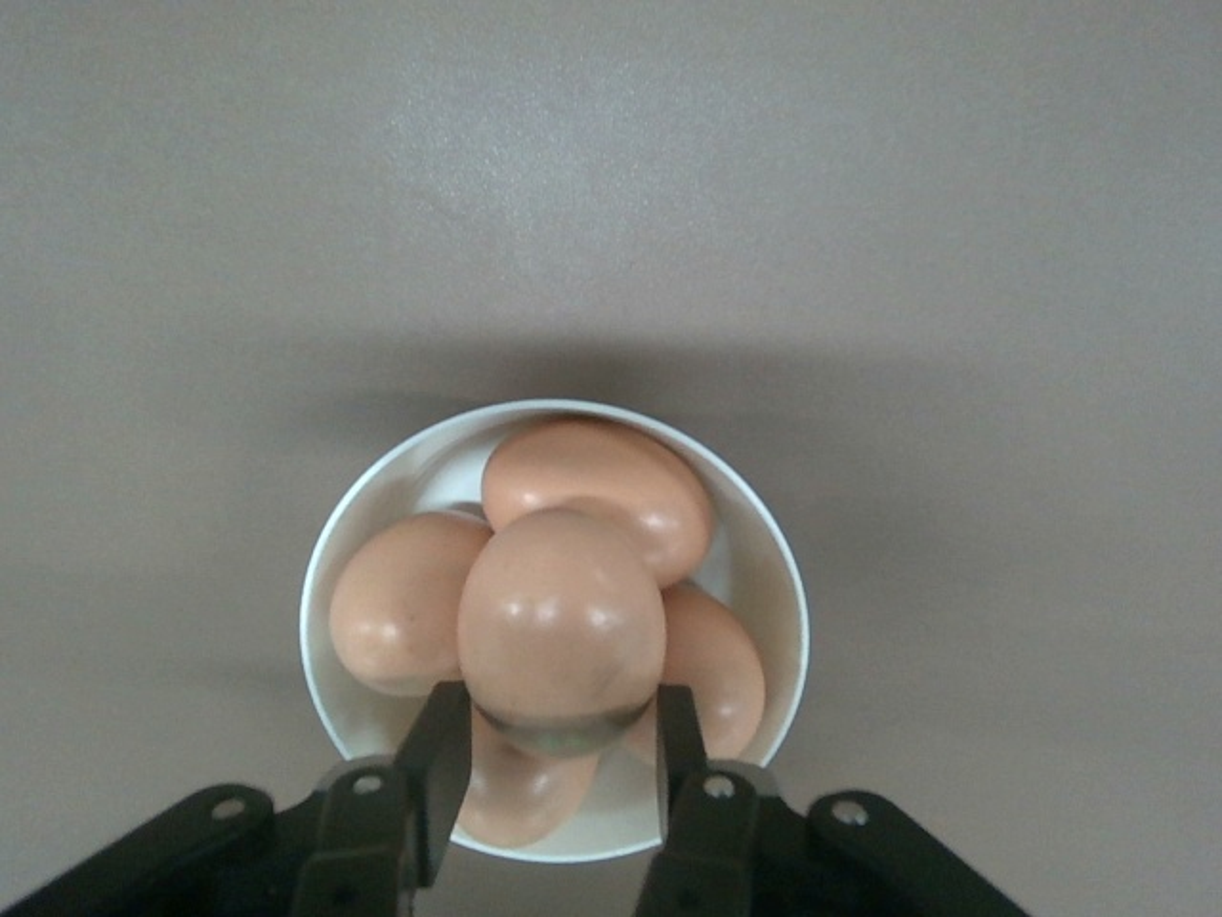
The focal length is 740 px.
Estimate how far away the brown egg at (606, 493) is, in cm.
17.3
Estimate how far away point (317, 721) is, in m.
0.226
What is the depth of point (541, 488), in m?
0.164
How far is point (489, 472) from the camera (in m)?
0.172
